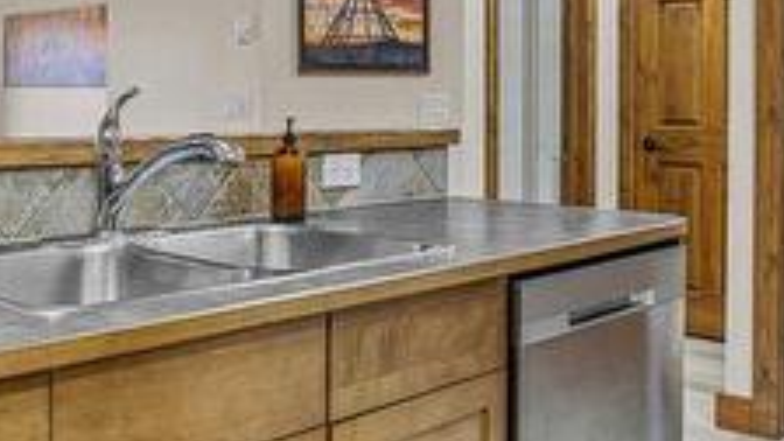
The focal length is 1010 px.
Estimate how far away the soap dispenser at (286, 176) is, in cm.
205.3
